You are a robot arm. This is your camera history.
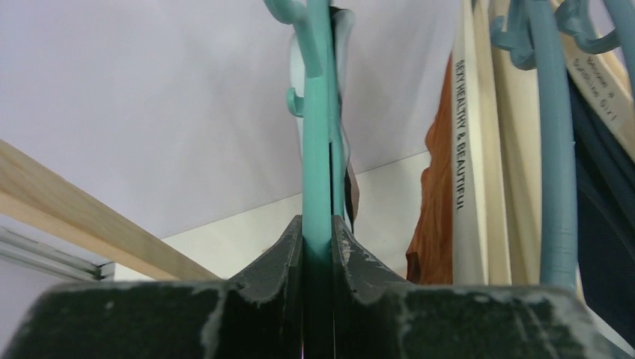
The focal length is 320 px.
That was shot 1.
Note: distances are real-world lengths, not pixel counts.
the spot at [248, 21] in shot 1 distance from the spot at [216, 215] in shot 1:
40.1 cm
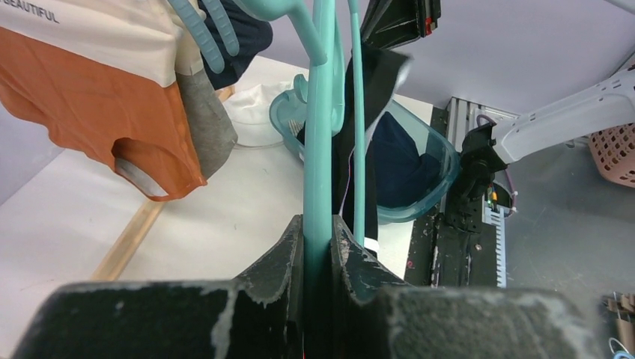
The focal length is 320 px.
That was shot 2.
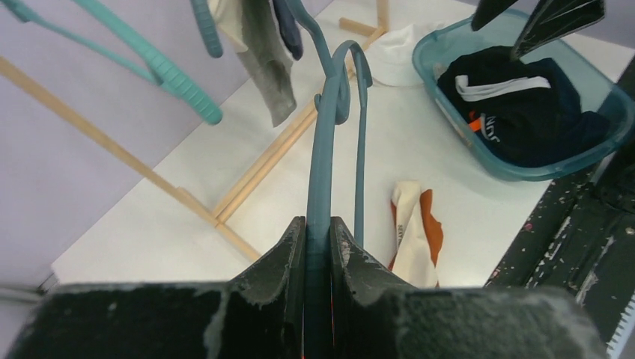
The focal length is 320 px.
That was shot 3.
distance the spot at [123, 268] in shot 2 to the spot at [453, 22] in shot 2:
82.3 cm
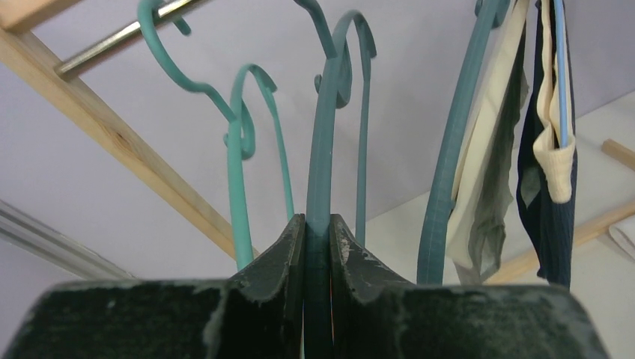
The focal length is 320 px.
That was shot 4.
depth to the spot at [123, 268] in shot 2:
51.2 cm
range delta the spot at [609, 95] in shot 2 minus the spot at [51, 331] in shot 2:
40.3 cm
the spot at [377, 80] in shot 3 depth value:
72.8 cm
